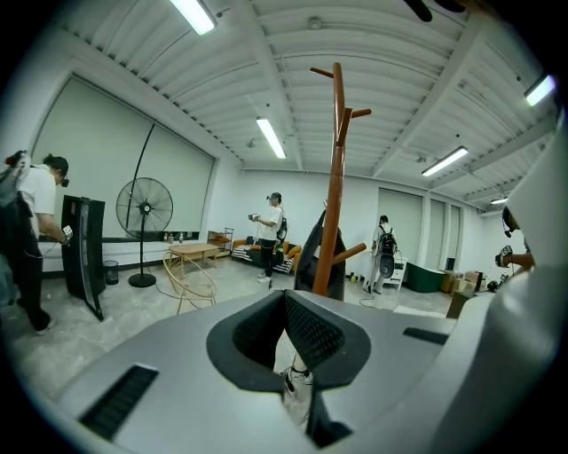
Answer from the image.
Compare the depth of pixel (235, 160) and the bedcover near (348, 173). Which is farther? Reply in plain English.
I can't see the bedcover here.
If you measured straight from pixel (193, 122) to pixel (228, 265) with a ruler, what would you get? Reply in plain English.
The distance from pixel (193, 122) to pixel (228, 265) is 4.02 metres.
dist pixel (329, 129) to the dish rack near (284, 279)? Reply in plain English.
I'd need a view that shows the dish rack, and this one doesn't.
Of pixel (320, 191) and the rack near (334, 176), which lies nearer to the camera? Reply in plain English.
Checking pixel (320, 191) against the rack near (334, 176), the one with less depth is the rack near (334, 176).
